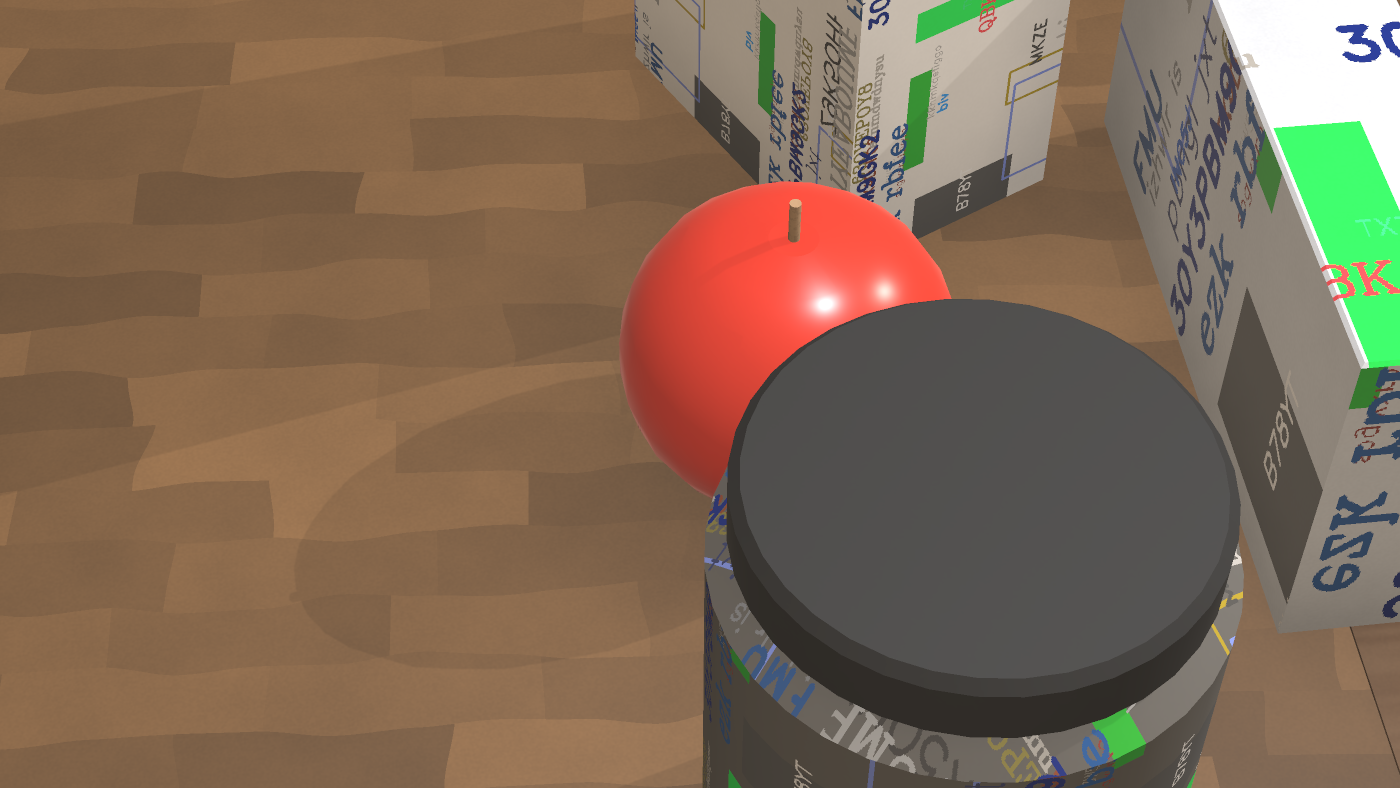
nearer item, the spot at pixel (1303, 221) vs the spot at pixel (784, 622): the spot at pixel (784, 622)
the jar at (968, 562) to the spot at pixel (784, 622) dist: 1.2 inches
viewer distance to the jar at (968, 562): 14.8 inches
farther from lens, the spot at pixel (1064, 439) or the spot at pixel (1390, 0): the spot at pixel (1390, 0)
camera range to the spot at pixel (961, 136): 22.9 inches
